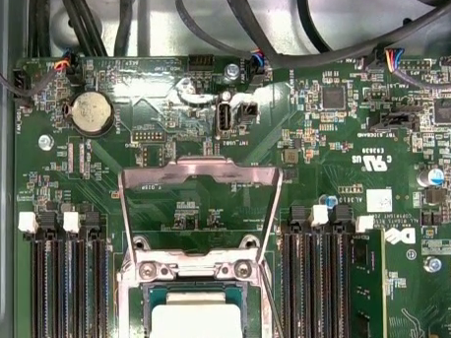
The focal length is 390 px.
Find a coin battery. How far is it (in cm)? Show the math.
Location: (90, 112)
Opposite edges: (77, 96), (106, 129)
Apparent span = √((106 − 77)² + (129 − 96)²) = 44 px
Actual span ≈ 2.2 cm
Distance = focal length × actual span / apparent span = 390 × 2.2 / 44 = 19.5 cm
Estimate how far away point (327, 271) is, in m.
0.191
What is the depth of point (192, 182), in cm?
19.2
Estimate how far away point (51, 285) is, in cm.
19.3
